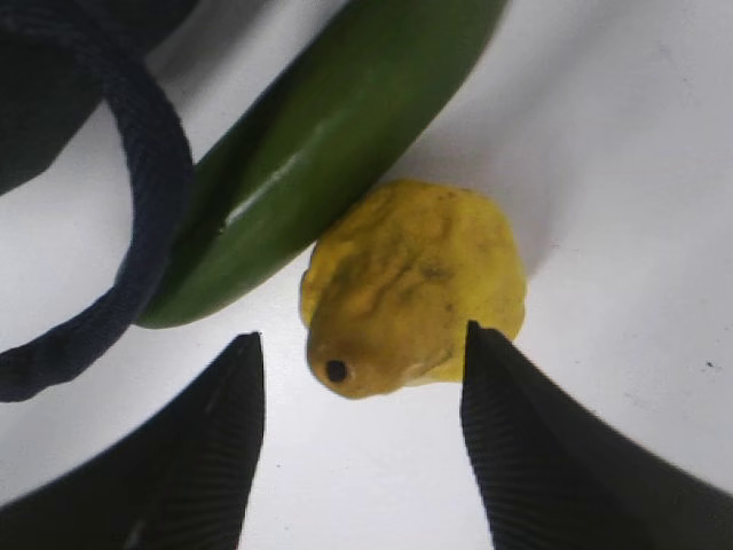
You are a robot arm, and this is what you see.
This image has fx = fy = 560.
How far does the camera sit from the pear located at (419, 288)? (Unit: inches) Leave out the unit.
5.9
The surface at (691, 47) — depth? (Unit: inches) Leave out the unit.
7.7
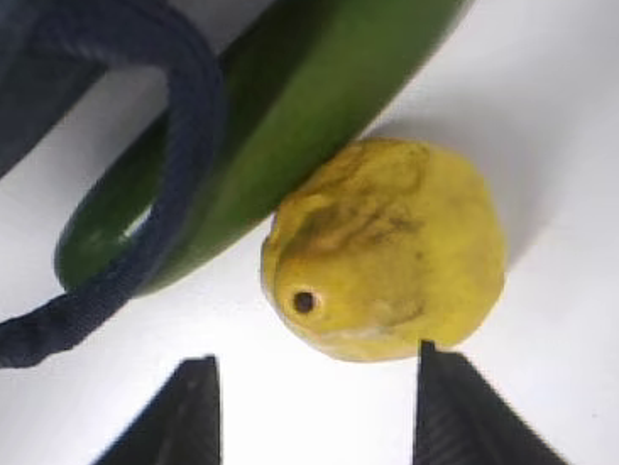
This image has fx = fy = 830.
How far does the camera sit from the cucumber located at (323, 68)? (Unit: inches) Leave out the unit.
9.3
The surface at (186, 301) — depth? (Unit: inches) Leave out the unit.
11.6
